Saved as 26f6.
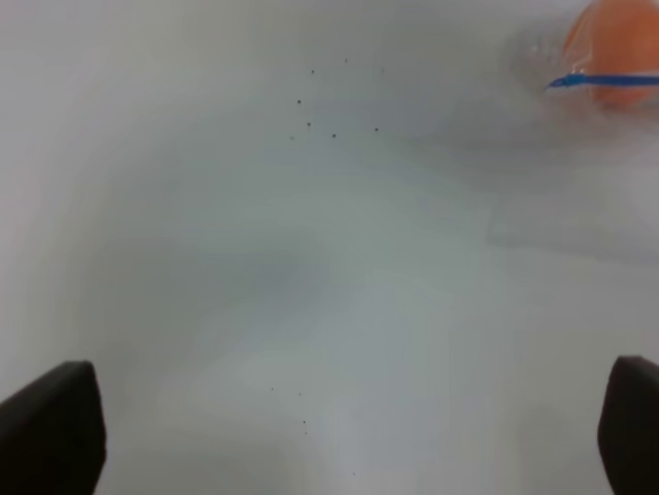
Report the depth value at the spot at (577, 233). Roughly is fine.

~17 inches

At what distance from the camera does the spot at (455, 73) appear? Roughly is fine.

~21 inches

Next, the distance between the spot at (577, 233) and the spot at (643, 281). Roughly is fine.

~2 inches

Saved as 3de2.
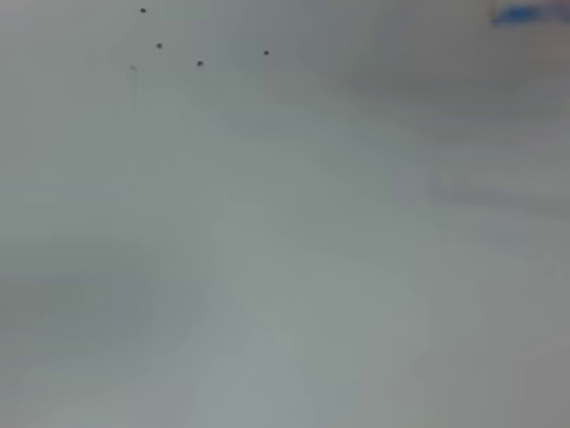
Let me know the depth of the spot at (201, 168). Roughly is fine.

~18 inches

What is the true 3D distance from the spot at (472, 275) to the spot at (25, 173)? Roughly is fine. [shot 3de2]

~8 inches

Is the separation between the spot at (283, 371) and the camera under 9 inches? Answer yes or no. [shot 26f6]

No

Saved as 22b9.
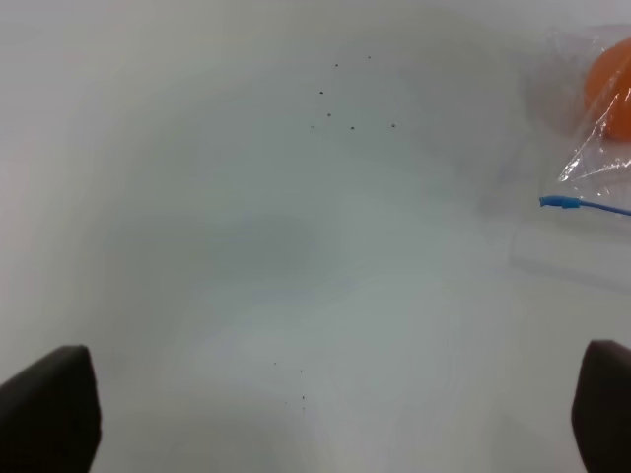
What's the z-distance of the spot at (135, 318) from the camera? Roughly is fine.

~16 inches

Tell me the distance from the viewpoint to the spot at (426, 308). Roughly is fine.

~16 inches

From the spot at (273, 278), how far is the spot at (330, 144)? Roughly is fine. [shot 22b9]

~5 inches

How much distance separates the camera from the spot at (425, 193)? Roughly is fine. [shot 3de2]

~18 inches

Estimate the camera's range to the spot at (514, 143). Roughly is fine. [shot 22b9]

~19 inches

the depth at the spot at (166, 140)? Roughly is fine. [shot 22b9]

~19 inches

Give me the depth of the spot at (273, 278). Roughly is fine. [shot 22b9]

~17 inches

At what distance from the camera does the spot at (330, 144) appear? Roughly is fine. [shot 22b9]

~19 inches

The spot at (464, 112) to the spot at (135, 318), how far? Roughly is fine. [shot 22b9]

~12 inches

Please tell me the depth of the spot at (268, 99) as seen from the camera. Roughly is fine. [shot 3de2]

~19 inches

